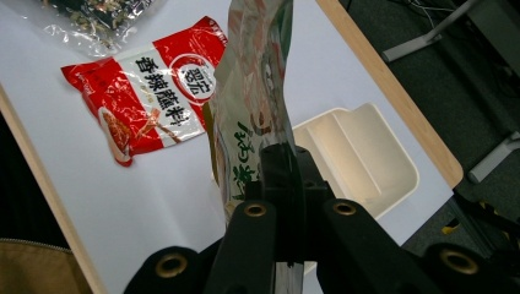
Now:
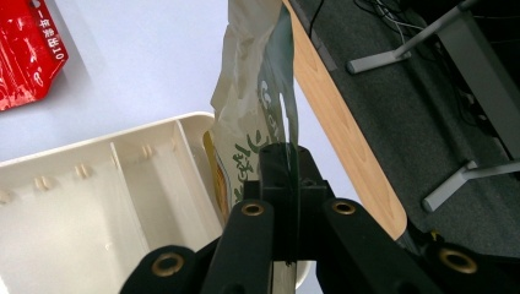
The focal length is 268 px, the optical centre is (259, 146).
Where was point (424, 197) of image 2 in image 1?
[469, 170]
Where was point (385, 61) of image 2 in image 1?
[417, 47]
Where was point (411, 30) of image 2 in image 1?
[439, 13]
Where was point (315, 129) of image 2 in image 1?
[391, 112]
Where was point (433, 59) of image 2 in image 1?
[464, 37]
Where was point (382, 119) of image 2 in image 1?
[419, 101]
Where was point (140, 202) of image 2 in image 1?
hidden
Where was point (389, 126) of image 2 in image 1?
[427, 107]
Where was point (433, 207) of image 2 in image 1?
[479, 179]
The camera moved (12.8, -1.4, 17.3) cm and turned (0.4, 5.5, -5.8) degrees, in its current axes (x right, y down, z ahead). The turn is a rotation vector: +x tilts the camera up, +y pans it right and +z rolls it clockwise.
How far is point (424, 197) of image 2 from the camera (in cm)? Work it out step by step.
Same point in image 1: (469, 170)
Lens distortion: small
Corrected for the turn = (469, 170) rotated by (-0.4, -5.5, 5.8) degrees = (427, 189)
Shift in y = 189 - 197 = -8 px, too small to triangulate
Depth by eye ≈ 133.9 cm
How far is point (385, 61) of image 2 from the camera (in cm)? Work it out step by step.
Same point in image 1: (417, 47)
Lens distortion: small
Corrected for the turn = (417, 47) rotated by (-0.4, -5.5, 5.8) degrees = (392, 68)
Shift in x = 392 - 385 = 7 px, too small to triangulate
Depth by eye ≈ 145.7 cm
